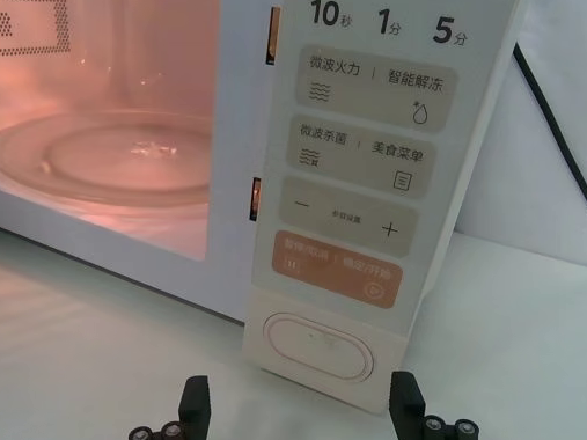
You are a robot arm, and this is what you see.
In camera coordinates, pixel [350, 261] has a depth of 199 mm.
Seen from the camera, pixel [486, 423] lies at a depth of 250 mm.
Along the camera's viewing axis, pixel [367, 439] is 228 mm out.
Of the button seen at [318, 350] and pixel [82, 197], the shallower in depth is the button seen at [318, 350].
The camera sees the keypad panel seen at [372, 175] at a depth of 182 mm.
